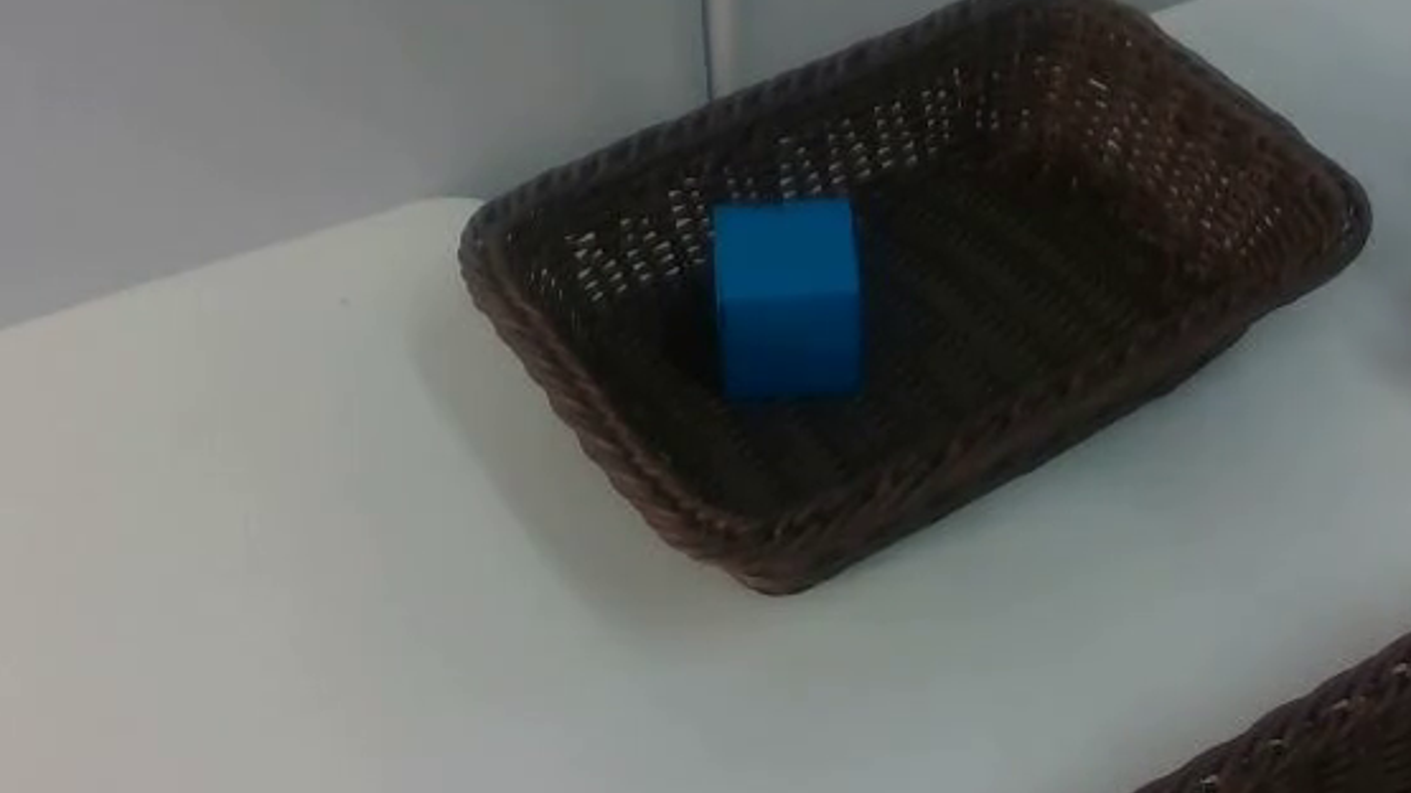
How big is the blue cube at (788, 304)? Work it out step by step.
Real size ≈ 6.8 cm
Edge pixels: (782, 204), (795, 394)
Size in pixels = sqrt((795 - 782)^2 + (394 - 204)^2) = 190 px
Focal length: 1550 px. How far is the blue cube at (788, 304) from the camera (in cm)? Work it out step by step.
Depth = focal length * real size / size in pixels = 1550 * 6.8 / 190 = 55.5 cm
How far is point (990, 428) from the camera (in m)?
0.497
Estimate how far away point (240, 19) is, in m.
0.569
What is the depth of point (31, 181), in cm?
57.8
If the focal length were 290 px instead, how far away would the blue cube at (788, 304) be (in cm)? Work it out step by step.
Depth = focal length * real size / size in pixels = 290 * 6.8 / 190 = 10.4 cm
